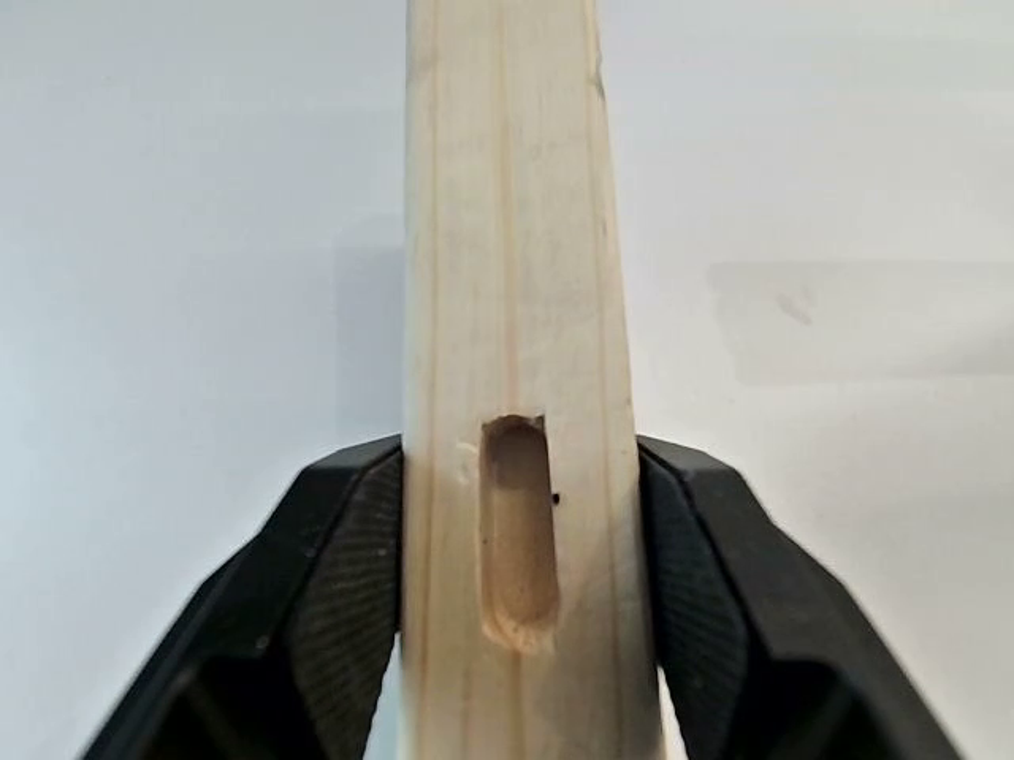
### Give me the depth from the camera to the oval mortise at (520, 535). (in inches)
3 inches

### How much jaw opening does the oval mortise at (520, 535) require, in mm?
12 millimetres

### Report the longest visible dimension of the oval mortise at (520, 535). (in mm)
38 millimetres

